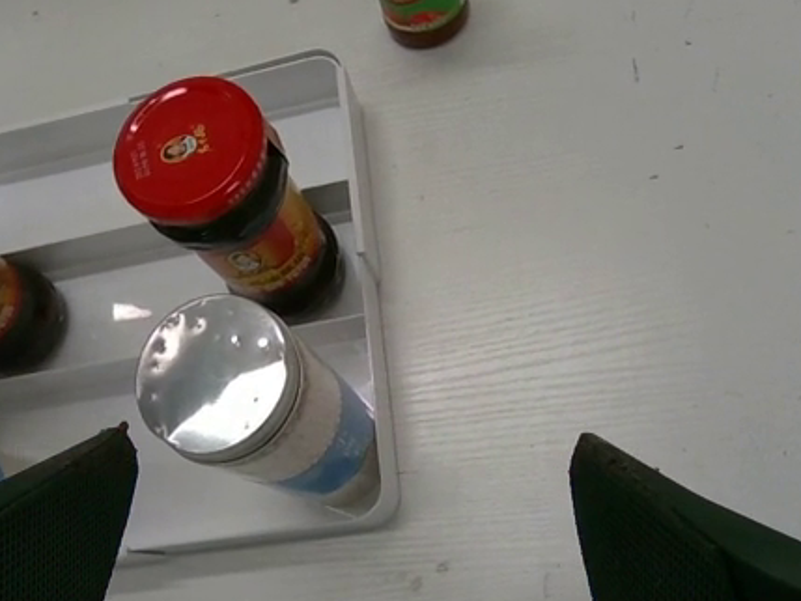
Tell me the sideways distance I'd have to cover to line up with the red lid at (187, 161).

71 mm to the left

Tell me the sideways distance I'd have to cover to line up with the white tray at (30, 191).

227 mm to the left

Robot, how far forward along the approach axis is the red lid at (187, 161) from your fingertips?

164 mm

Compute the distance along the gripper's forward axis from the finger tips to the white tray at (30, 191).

310 mm

